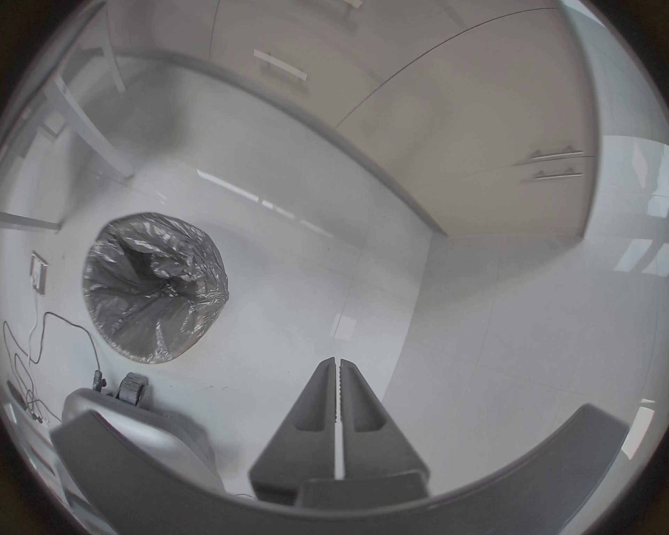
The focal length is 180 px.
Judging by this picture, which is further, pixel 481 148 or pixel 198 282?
pixel 481 148

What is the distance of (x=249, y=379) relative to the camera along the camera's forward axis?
1.683ft

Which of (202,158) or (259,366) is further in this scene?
(259,366)

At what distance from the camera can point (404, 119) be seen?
37.0 centimetres

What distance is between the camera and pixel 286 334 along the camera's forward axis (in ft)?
1.887

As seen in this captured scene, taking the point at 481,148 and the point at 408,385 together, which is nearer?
the point at 481,148

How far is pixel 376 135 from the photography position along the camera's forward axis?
45.6 cm

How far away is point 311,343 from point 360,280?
0.307 m

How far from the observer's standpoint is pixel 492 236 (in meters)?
0.679

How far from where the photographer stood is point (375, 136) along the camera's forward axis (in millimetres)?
460

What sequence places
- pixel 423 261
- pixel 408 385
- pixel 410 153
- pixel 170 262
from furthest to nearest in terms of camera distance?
pixel 423 261 → pixel 408 385 → pixel 410 153 → pixel 170 262

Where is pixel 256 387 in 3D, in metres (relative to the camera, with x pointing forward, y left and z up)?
(0.524, 0.266, -0.406)

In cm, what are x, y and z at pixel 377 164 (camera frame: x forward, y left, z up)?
(57.6, -15.6, 36.8)

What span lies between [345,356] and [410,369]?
0.398 m

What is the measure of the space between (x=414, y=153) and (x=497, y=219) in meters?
0.456

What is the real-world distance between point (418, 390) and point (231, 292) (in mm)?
928

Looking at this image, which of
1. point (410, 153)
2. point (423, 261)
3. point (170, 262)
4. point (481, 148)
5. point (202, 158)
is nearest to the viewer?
point (170, 262)

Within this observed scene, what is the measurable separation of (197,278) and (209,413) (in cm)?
56.4

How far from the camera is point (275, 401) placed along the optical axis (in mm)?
559

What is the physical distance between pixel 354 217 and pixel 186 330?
0.627 meters

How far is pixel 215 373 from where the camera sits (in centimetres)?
45.5

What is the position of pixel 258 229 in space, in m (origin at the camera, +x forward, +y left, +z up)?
(0.509, 0.223, 0.117)

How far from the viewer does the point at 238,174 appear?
460 mm
